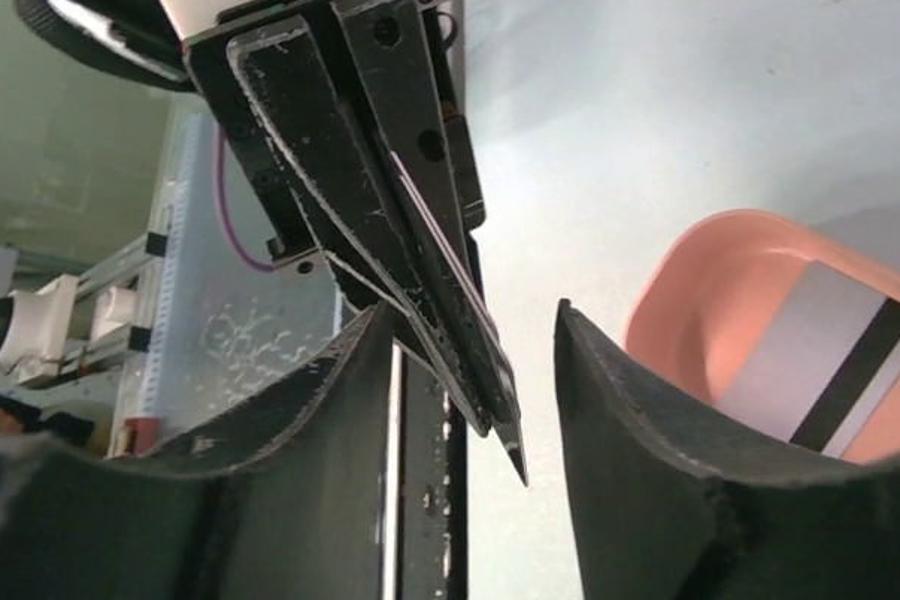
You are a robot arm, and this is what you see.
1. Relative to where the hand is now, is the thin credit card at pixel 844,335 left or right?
right
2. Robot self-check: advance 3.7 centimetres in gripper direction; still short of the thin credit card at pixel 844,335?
yep
